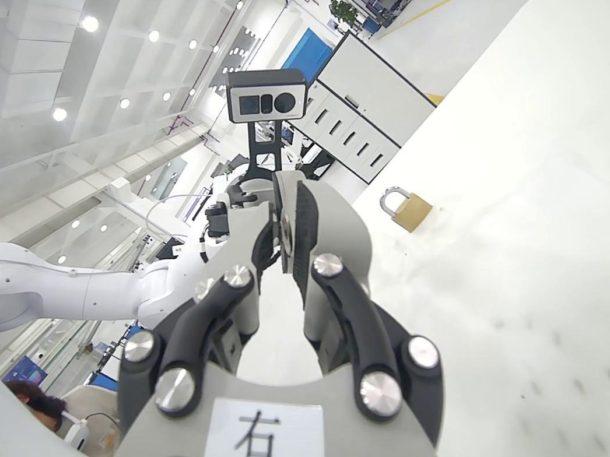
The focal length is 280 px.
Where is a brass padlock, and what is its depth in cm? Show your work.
Pixel: (411, 214)
Edges: (394, 221), (413, 193)
Apparent size = sqrt((413 - 394)^2 + (221 - 193)^2) = 34 px
Real size: about 4.0 cm
Distance = focal length * real size / apparent size = 280 * 4.0 / 34 = 32.9 cm
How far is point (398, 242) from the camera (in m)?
0.360
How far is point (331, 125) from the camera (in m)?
1.617
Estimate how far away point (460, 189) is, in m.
0.311
